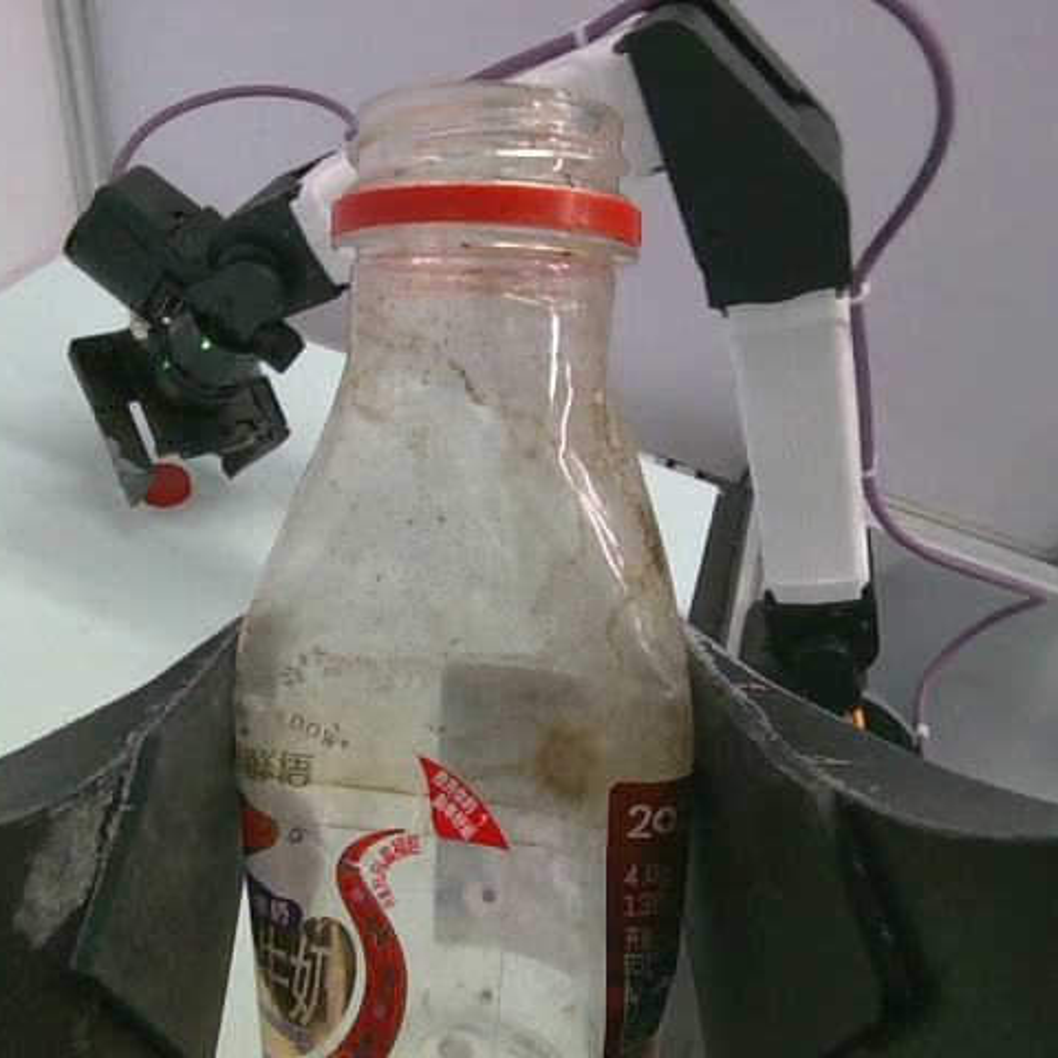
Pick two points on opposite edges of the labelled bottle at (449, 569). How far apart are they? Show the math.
Real span ≈ 5.4 cm
Endpoints: (265, 569), (666, 569)
Apparent span = 666 − 265 = 401 px
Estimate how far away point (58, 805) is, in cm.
7.2
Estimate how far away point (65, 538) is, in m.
0.623
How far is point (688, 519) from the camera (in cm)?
76.0
